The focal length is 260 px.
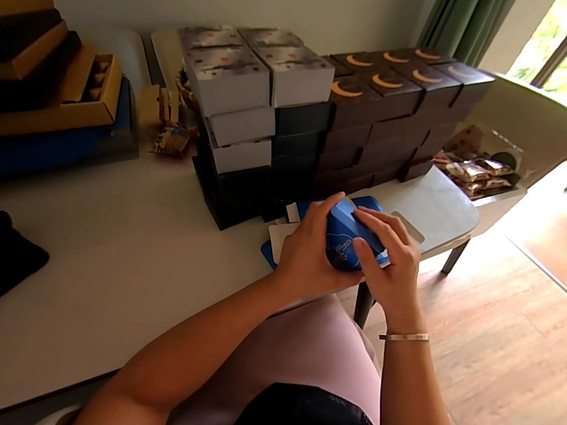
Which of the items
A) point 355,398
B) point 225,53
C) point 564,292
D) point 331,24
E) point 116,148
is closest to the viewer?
point 225,53

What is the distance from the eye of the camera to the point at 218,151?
0.369 m

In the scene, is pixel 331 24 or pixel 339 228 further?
pixel 331 24

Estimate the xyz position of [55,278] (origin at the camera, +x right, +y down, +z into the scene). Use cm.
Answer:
(-39.9, 11.6, 45.5)

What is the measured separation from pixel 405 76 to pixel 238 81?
31.7 cm

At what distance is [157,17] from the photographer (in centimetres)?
87.9

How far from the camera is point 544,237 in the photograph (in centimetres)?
149.4

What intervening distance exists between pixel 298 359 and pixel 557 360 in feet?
3.969

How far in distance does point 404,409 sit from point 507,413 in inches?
39.56

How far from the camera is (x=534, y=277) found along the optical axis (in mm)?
1274

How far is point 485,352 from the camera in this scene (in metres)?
1.051

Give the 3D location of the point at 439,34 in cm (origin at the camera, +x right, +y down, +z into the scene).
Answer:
(67.8, -77.3, 113.6)

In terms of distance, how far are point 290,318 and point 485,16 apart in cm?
137.1

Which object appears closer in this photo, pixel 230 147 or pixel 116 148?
pixel 230 147

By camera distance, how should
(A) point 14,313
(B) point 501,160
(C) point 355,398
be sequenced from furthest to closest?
1. (B) point 501,160
2. (C) point 355,398
3. (A) point 14,313

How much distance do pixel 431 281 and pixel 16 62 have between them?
1508 mm

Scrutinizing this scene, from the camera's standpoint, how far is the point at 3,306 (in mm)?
390

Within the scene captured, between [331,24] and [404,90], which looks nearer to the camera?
[404,90]

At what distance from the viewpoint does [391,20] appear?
1.391 metres

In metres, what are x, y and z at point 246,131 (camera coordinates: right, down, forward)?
(-0.052, -0.112, 0.361)

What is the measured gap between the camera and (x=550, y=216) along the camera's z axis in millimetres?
1567

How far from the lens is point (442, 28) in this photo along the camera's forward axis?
3.674 feet

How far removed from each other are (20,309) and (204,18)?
1.137 metres
